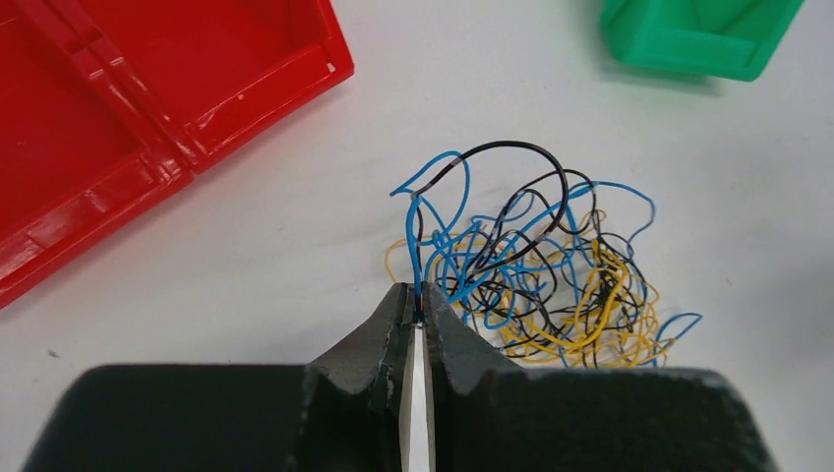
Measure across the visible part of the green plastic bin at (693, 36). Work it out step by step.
Physical size ~ 12.8 cm
Edges: (607, 40), (780, 40)
Apparent size = 780 - 607 = 173 px
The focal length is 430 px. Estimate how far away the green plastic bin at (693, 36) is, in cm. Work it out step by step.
Depth = focal length * physical size / apparent size = 430 * 12.8 / 173 = 31.8 cm
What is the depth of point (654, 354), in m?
0.29
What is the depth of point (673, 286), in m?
0.31
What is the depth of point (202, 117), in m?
0.23
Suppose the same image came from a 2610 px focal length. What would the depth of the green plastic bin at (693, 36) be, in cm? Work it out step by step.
Depth = focal length * physical size / apparent size = 2610 * 12.8 / 173 = 193.1 cm
